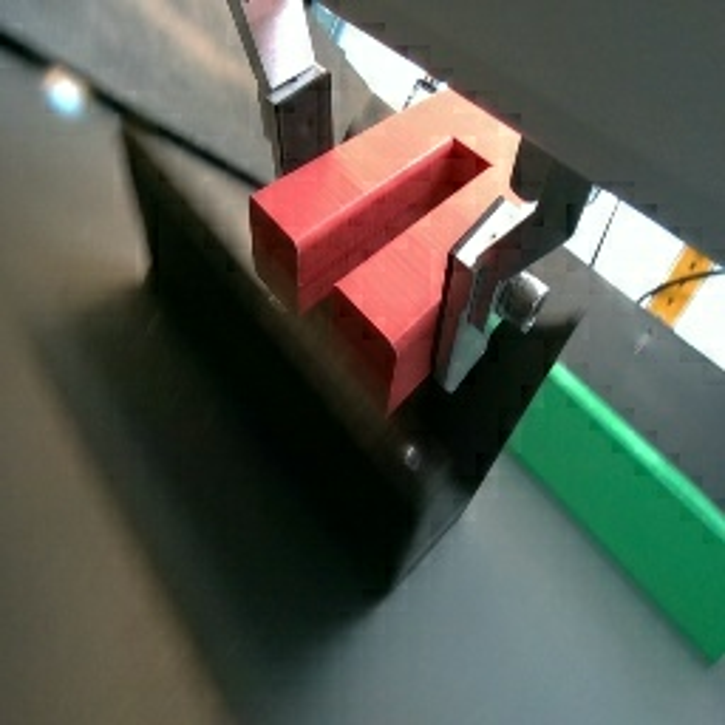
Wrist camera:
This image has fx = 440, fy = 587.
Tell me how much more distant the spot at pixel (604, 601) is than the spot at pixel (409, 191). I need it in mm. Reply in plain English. 59 millimetres behind.
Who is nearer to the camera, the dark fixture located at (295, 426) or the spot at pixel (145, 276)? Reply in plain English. The dark fixture located at (295, 426), I think.
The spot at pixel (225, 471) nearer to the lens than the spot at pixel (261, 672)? No.
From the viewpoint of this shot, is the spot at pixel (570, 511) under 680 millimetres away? Yes.
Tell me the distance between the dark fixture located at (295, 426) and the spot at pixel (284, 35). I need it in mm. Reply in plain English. Around 94 millimetres, point to point.
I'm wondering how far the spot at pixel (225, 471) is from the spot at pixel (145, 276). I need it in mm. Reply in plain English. ~78 millimetres
